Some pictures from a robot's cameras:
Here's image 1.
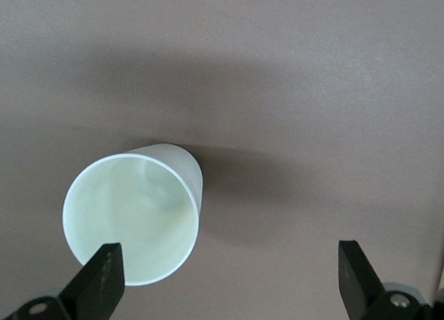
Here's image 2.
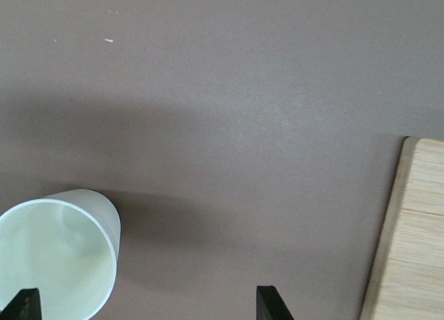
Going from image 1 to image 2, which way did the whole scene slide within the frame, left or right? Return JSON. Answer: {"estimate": "left"}
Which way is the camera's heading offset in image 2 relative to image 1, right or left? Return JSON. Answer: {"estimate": "right"}
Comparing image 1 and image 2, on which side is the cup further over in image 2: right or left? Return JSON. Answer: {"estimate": "left"}
